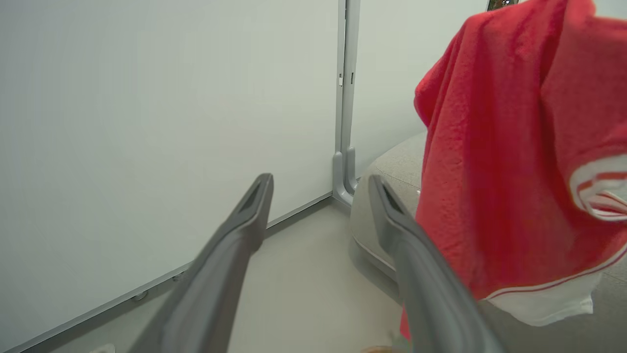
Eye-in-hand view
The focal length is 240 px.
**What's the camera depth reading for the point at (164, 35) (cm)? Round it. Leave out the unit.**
42

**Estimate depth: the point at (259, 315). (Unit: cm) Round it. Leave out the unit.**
57

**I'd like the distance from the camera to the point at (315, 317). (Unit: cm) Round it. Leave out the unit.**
57

